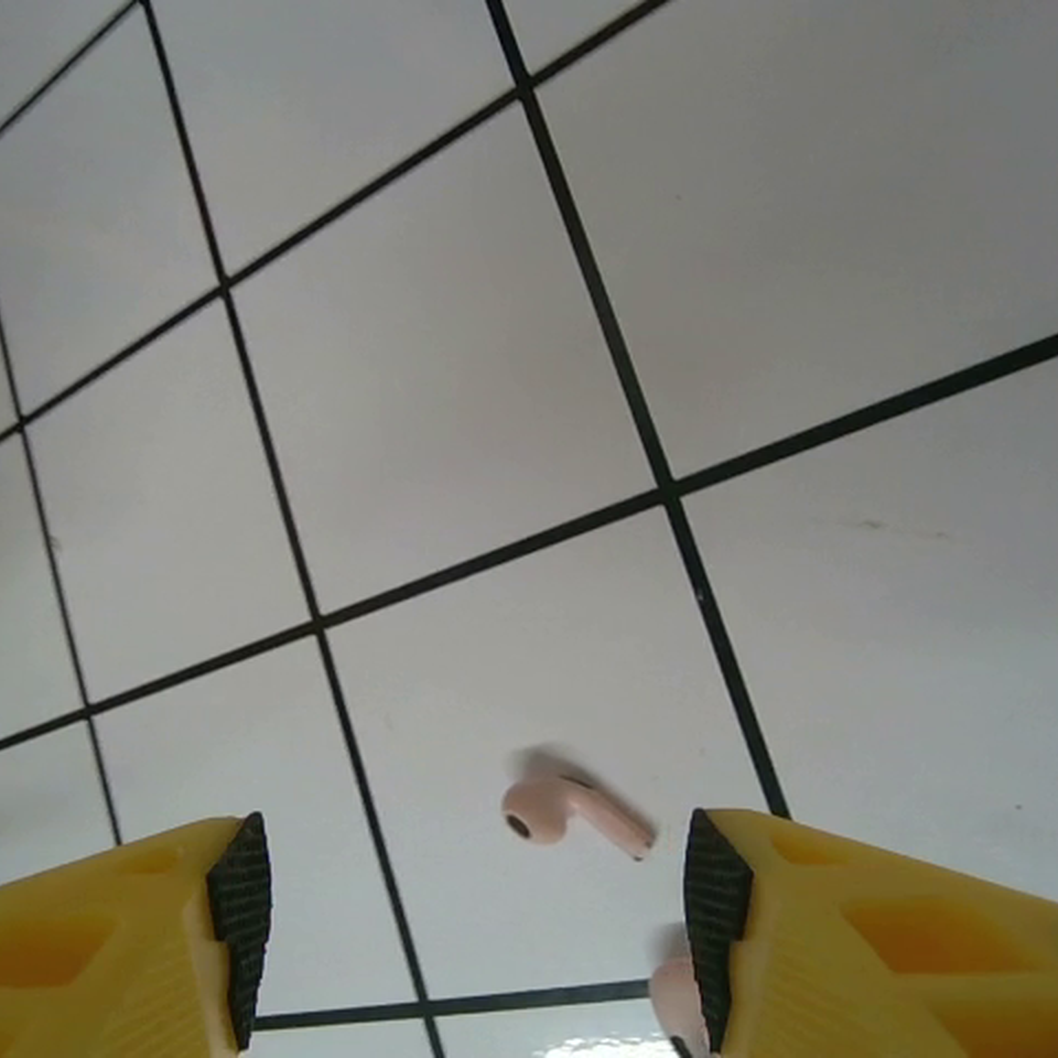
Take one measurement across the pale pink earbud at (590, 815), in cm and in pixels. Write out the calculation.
Real size ≈ 3.1 cm
Endpoints: (503, 802), (644, 824)
Size in the image = sqrt((644 - 503)^2 + (824 - 802)^2) = 143 px
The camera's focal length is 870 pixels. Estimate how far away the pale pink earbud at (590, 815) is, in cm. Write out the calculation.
Distance from the camera = focal length * real size / size in the image = 870 * 3.1 / 143 = 18.9 cm
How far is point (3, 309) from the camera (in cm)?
29.9
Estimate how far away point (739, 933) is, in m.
0.075
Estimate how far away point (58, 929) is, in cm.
7.0
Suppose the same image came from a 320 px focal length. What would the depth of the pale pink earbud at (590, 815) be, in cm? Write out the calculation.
Distance from the camera = focal length * real size / size in the image = 320 * 3.1 / 143 = 6.9 cm
